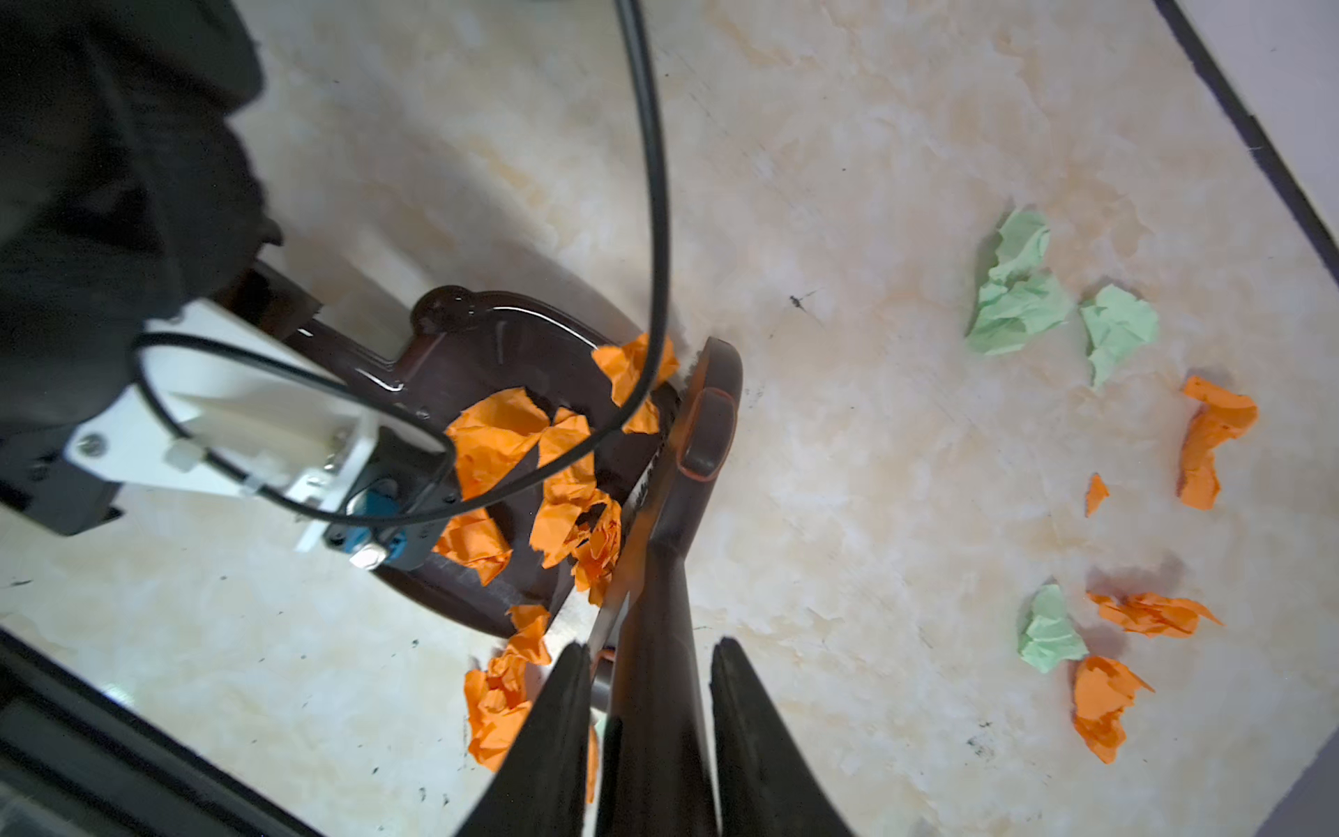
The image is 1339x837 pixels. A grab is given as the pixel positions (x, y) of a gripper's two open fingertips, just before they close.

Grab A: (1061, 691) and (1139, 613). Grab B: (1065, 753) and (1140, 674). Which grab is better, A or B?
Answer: B

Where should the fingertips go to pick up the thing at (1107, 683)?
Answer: [[1054, 697], [1116, 640]]

